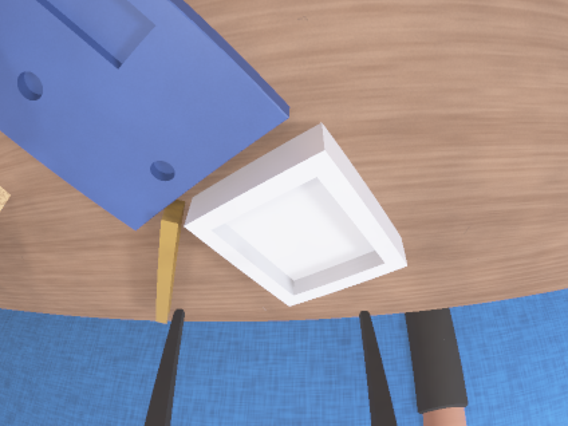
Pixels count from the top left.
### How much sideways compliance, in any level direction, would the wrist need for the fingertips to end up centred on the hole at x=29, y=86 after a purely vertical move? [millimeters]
126mm

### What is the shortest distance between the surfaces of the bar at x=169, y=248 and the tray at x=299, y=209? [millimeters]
5mm

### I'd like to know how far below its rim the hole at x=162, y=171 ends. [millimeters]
5mm

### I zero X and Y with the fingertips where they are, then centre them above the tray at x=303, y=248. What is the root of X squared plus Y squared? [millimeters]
12mm

